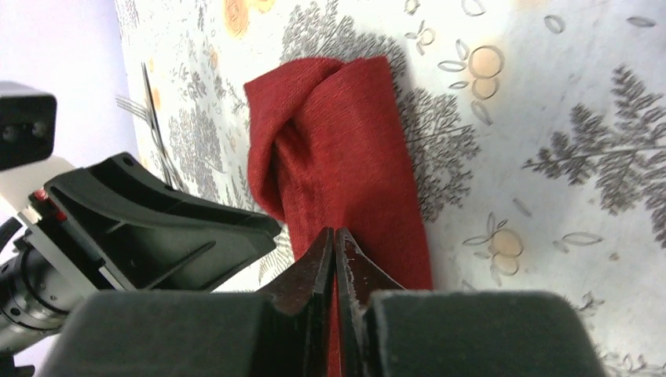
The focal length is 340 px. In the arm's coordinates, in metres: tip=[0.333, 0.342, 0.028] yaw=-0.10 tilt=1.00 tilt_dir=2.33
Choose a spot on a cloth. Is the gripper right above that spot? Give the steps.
Cloth: pixel (345, 188)
Going straight down, the gripper lands at: (371, 221)
Gap right in the picture ≈ 0.002 m
Gap up in the picture ≈ 0.020 m
Picture right, in the arm's axes = (cos(yaw), sin(yaw)) = (cos(-0.10), sin(-0.10)) = (0.995, -0.100)
Picture up, in the arm's axes = (-sin(yaw), cos(yaw)) = (0.100, 0.995)
Move = gap right · picture right + gap up · picture up = 0.002 · (0.995, -0.100) + 0.020 · (0.100, 0.995) = (0.004, 0.020) m
Target = tip + move = (0.333, 0.342) + (0.004, 0.020) = (0.337, 0.362) m
Distance to move = √(0.004² + 0.020²) = 0.02040 m
Lined up (within 0.02 m)? 0.02040 ≥ 0.02, so no
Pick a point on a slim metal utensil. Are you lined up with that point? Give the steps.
Slim metal utensil: pixel (151, 104)
Going straight down, the gripper lands at: (371, 221)
Gap right in the picture ≈ -0.381 m
Gap up in the picture ≈ 0.047 m
Picture right, in the arm's axes = (cos(yaw), sin(yaw)) = (cos(-0.10), sin(-0.10)) = (0.995, -0.100)
Picture up, in the arm's axes = (-sin(yaw), cos(yaw)) = (0.100, 0.995)
Move = gap right · picture right + gap up · picture up = -0.381 · (0.995, -0.100) + 0.047 · (0.100, 0.995) = (-0.374, 0.085) m
Target = tip + move = (0.333, 0.342) + (-0.374, 0.085) = (-0.041, 0.427) m
Distance to move = √((-0.374)² + 0.085²) = 0.384 m
Lined up (within 0.02 m)? 0.384 ≥ 0.02, so no
